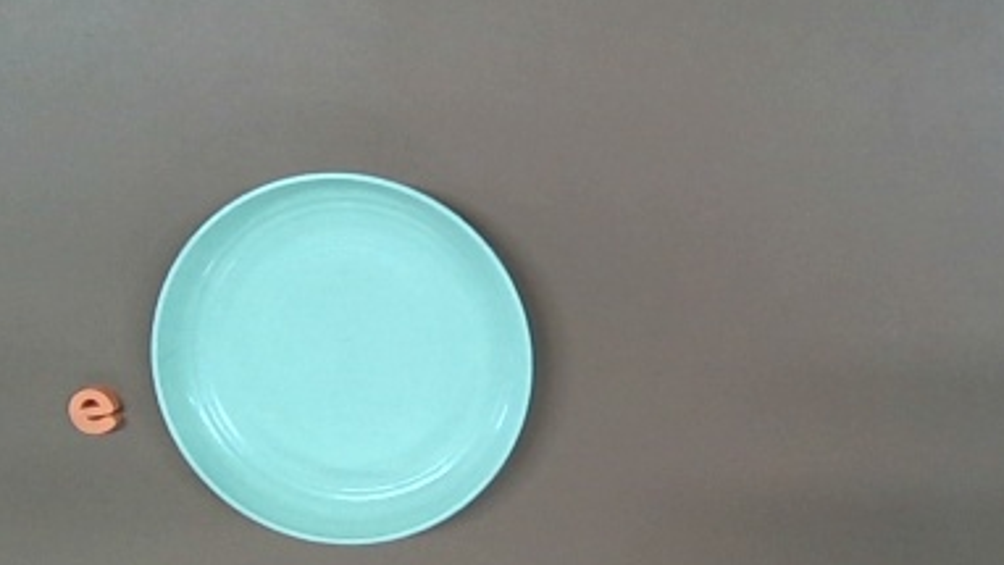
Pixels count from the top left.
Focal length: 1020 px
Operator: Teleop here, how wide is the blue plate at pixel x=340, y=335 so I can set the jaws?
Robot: 19.8 cm
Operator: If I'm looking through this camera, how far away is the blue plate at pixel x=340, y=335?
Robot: 54.3 cm
